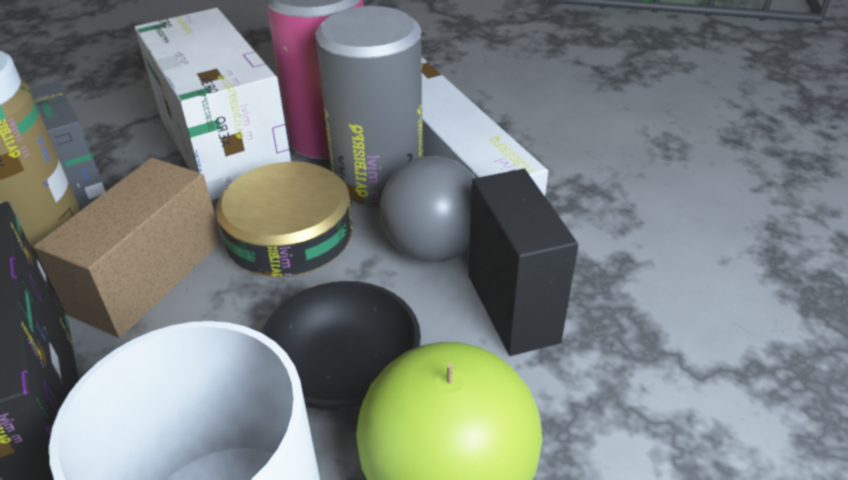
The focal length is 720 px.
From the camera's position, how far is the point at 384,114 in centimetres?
45.8

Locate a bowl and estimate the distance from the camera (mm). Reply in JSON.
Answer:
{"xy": [342, 339], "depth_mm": 415}

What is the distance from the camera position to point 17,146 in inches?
15.38

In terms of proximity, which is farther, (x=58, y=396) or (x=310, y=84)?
(x=310, y=84)

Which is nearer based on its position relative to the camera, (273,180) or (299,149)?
(273,180)

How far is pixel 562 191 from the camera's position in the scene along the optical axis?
0.522 meters

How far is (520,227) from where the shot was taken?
0.373 m

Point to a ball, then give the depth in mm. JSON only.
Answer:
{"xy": [428, 208], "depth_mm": 422}

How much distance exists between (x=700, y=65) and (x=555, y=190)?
0.241 meters

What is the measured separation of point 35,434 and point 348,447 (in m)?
0.142

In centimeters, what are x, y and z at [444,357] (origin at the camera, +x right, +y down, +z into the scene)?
(0.9, 5.1, 31.4)

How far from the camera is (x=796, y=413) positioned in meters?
0.378

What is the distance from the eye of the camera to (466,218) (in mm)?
429

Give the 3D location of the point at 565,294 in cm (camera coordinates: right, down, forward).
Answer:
(7.6, 2.9, 38.7)

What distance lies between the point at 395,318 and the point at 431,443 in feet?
0.430

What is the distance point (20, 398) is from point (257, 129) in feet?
0.870

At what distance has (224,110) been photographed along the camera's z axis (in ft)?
1.582

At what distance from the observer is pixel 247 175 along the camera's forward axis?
1.582 ft

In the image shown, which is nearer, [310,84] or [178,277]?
[178,277]
